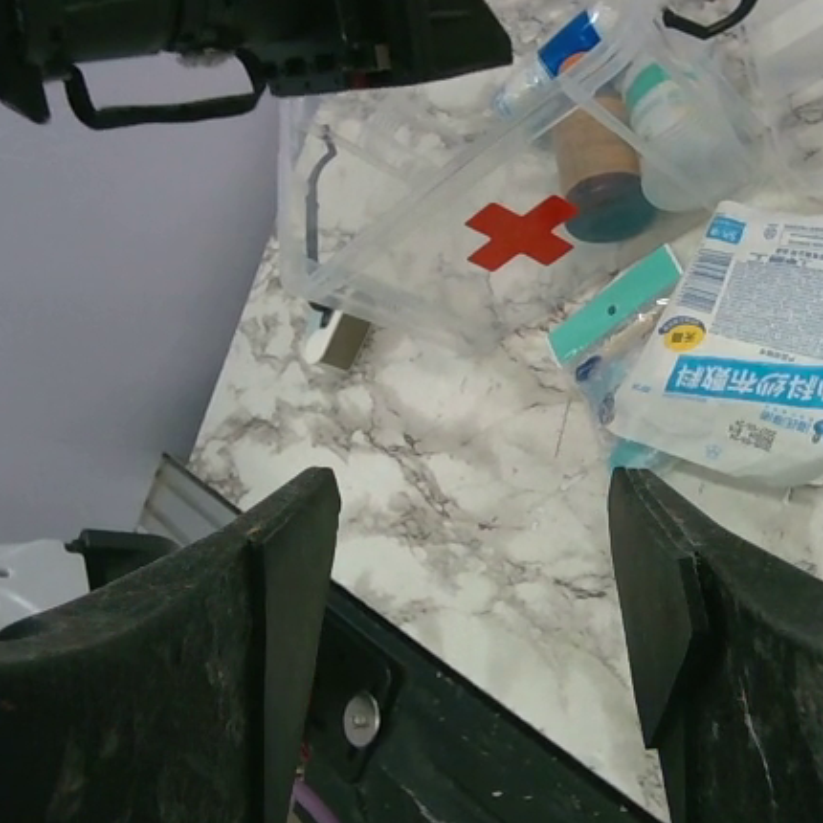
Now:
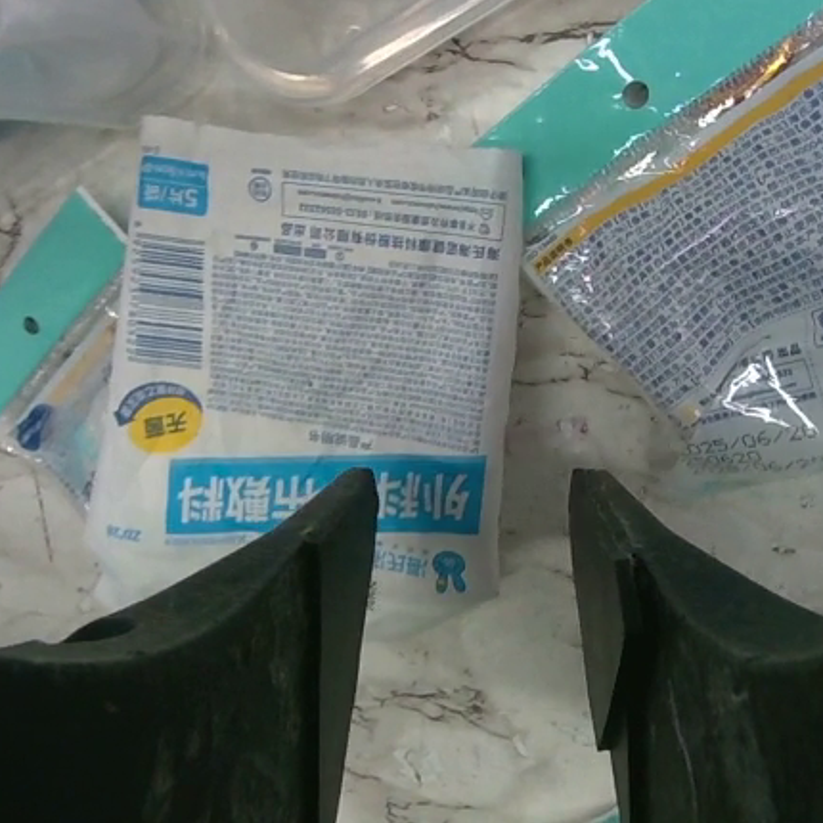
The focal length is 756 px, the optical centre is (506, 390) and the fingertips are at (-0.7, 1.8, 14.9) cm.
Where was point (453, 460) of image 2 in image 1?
out of view
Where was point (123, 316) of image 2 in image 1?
[680, 284]
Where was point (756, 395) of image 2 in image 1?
out of view
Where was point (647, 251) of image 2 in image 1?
out of view
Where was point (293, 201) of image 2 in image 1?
[786, 239]
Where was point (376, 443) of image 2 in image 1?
[797, 358]
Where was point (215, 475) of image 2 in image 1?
[701, 365]
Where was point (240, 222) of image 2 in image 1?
[754, 247]
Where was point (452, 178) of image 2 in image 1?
out of view
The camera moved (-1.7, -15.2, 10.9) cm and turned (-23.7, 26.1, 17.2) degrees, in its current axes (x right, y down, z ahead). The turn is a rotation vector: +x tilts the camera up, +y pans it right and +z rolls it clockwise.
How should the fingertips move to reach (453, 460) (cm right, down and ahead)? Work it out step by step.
Same point in image 1: out of view, so can't triangulate
Depth by eye ≈ 15.5 cm
Right of the camera = (x - centre x) · depth / focal length = (453 - 506) · 15.5 / 756 = -1.1 cm
Down from the camera = (y - centre y) · depth / focal length = (460 - 390) · 15.5 / 756 = 1.4 cm
Offset = (right, down, depth) - fingertips = (-1.1, 1.4, 15.5) - (-0.7, 1.8, 14.9) = (-0.4, -0.4, 0.6) cm
Would closing now pinch that exact spot? maybe
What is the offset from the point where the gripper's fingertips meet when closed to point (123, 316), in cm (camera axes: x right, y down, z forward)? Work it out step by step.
Same point in image 1: (680, 284)
Lens distortion: small
Without the rotation = (680, 284) rotated by (23.7, -26.1, -17.2) degrees = (227, -82)
Parallax in y = -82 - 316 = -398 px
Pixels from centre = -82 - 390 = -472 px
Depth = (focal length · move down - pixels from centre · move ahead) / parallax = (756 · (-15.2) - (-472) · 10.9) / (-398) = (-11491.2 - (-5144.8)) / (-398) = -6346.4 / (-398) = 15.9 cm
Right of the camera = (x - centre x) · depth / focal length = (123 - 506) · 15.9 / 756 = -8.1 cm
Down from the camera = (y - centre y) · depth / focal length = (316 - 390) · 15.9 / 756 = -1.6 cm
Offset = (right, down, depth) - fingertips = (-8.1, -1.6, 15.9) - (-0.7, 1.8, 14.9) = (-7.4, -3.4, 1.0) cm
Would closing now pinch that exact spot? no
